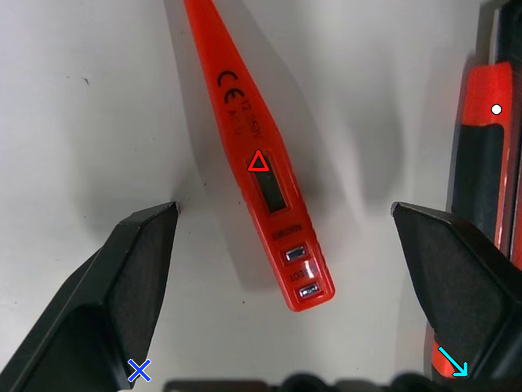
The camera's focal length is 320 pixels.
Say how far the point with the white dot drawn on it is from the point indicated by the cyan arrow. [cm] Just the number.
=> 7.7
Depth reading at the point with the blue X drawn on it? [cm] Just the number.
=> 7.3
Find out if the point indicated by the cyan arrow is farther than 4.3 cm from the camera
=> Yes.
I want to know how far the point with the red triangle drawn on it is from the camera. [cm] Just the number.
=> 9.0
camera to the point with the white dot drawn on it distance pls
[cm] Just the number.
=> 9.8
